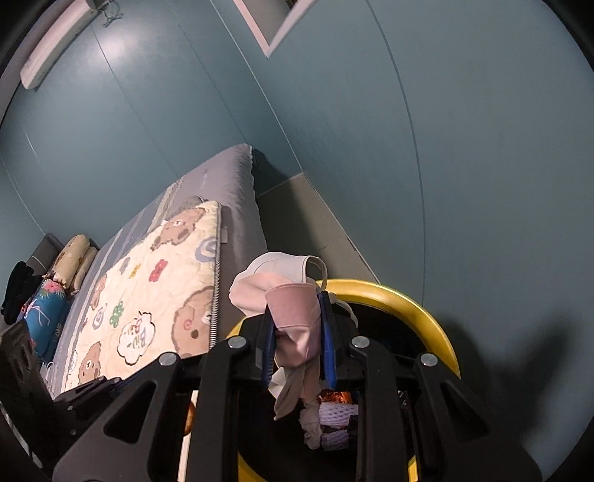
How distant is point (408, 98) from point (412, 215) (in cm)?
18.5

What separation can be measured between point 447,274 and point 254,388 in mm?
312

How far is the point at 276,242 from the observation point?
128.0 cm

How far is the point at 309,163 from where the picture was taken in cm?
115.9

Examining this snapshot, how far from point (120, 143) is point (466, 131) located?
6.474ft

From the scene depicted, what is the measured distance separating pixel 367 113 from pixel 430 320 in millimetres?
278

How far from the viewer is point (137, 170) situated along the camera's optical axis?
4.624ft

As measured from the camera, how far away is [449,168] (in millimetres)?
178

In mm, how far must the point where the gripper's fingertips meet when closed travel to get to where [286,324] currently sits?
40

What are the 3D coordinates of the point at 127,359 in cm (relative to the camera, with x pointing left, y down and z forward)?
(39.2, 27.5, 36.2)

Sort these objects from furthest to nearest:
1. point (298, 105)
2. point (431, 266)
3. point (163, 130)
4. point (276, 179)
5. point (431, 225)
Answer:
point (276, 179) > point (163, 130) > point (298, 105) > point (431, 266) > point (431, 225)

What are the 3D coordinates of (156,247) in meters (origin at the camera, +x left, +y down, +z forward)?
(0.454, 0.024, 0.632)

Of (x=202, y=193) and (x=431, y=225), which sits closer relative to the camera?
(x=431, y=225)

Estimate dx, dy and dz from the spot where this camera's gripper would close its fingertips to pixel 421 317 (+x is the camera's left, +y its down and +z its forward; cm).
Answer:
(-11.8, 3.7, 5.8)

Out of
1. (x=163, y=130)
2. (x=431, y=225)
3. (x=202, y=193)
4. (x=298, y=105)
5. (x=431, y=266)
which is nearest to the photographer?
(x=431, y=225)

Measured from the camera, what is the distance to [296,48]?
1.160ft

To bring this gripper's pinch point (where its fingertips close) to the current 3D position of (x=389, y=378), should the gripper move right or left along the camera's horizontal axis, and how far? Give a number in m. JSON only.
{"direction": "right", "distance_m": 0.027}

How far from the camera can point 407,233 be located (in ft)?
1.201

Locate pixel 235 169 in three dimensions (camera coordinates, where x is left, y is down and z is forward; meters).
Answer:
(0.312, -0.353, 1.071)

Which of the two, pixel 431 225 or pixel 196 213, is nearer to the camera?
pixel 431 225

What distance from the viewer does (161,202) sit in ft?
4.351

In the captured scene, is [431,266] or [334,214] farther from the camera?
[334,214]

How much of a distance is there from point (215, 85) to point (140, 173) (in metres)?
0.883

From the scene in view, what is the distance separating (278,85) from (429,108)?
2.702 feet

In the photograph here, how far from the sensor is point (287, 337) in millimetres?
91

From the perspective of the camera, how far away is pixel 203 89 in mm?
1214

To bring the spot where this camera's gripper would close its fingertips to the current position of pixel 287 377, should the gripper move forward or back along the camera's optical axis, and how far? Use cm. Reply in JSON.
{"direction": "back", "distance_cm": 4.2}
